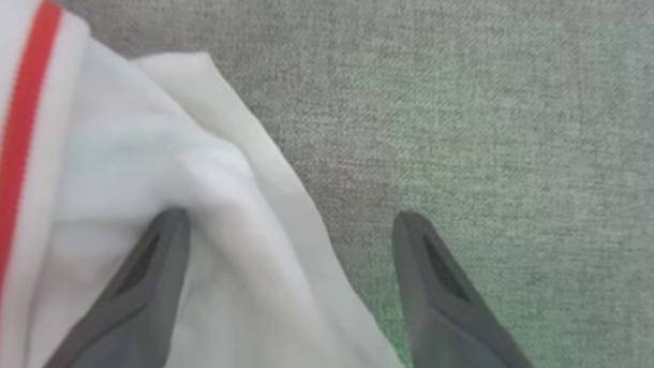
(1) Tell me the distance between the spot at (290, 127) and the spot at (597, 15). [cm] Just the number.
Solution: 7.9
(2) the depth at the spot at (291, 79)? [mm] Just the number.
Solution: 111
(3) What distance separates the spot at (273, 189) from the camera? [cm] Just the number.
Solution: 9.9
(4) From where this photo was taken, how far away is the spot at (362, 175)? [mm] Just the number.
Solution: 113
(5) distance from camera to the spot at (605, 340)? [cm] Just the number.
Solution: 12.1
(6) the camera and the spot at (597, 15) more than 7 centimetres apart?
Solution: yes
